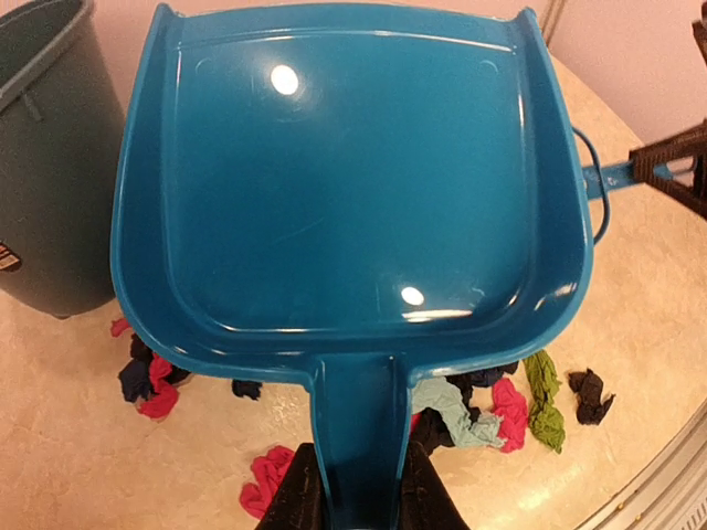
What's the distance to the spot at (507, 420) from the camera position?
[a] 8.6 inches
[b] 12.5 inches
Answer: b
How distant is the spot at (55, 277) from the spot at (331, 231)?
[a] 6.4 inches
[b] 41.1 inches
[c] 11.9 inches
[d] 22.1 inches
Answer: c
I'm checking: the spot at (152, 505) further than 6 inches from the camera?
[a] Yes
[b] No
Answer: a
